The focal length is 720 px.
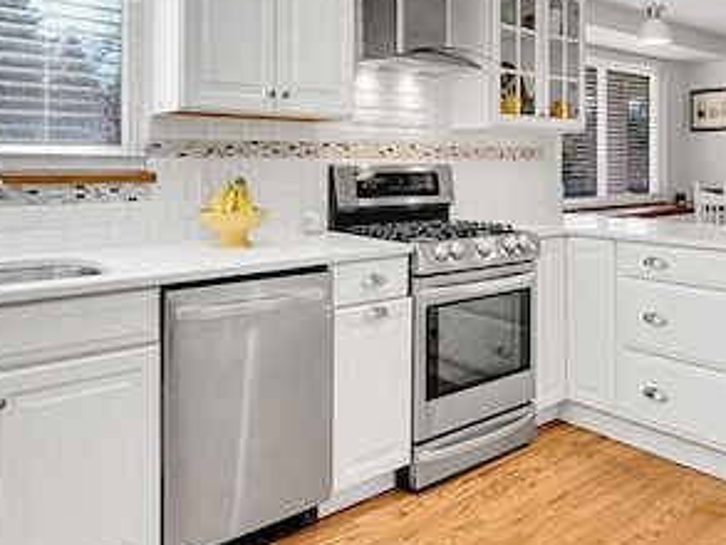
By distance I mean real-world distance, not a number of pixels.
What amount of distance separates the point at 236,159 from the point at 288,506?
136 centimetres

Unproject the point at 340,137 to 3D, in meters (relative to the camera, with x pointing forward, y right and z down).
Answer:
(3.32, -0.10, -0.65)

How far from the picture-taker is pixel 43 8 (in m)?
2.60

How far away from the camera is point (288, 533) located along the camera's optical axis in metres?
2.61

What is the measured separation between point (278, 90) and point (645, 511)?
81.3 inches

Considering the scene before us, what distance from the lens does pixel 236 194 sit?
2.72 m

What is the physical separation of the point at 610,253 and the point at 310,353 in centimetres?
148

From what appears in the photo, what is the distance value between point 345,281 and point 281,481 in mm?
673

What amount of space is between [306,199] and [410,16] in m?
0.95

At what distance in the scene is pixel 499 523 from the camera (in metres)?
2.63

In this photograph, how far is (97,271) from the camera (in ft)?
7.41

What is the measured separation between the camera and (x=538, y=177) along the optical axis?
4198mm

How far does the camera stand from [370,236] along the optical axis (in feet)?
9.81

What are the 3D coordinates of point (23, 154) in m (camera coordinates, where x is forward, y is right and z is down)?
(2.56, -1.17, -0.43)

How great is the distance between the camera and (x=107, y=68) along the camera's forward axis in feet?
9.08

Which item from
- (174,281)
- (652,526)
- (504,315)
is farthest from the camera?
(504,315)

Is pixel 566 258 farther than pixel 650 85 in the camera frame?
No

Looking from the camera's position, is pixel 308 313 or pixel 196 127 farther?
pixel 196 127

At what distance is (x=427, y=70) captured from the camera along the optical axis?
11.5ft

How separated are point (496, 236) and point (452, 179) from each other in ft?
2.67

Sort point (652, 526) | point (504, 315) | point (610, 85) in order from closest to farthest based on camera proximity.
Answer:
point (652, 526), point (504, 315), point (610, 85)

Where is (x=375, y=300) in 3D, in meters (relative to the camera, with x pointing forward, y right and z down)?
(2.65, 0.05, 0.09)
